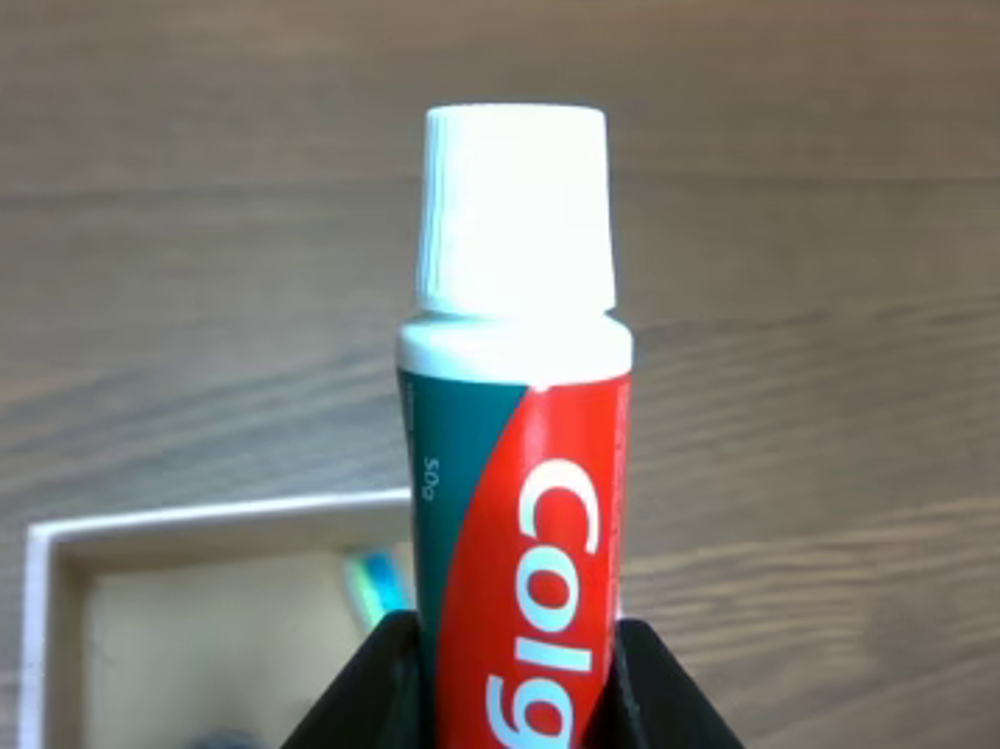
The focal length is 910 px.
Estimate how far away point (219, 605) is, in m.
0.375
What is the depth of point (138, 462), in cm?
38.9
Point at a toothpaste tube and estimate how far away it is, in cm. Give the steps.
Pixel: (509, 347)
Endpoints: (414, 469), (621, 469)
Span in pixels = 621 − 414 = 207 px
True span ≈ 1.9 cm
Depth = focal length × true span / span in pixels = 910 × 1.9 / 207 = 8.4 cm
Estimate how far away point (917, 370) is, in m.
0.527
